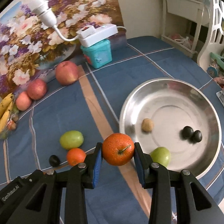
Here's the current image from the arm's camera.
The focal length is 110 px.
Prompt: Before I do anything, I need to know how wide the orange at (x=118, y=149) is. Answer in a sentence.
Response: The physical width of the orange at (x=118, y=149) comes out to 33mm.

Prompt: If I'm looking through this camera, how far away is the orange at (x=118, y=149)? Answer in a sentence.
Response: The depth of the orange at (x=118, y=149) is 103mm.

Prompt: Depth reading at the dark fruit at (x=54, y=160)? Answer in a sentence.
Response: From the viewpoint of this photo, the dark fruit at (x=54, y=160) is 187mm away.

Prompt: How far are the orange at (x=118, y=149) and the dark fruit at (x=54, y=160) from each other? Answer in a sentence.
Response: The estimated distance from the dark fruit at (x=54, y=160) to the orange at (x=118, y=149) is 172mm.

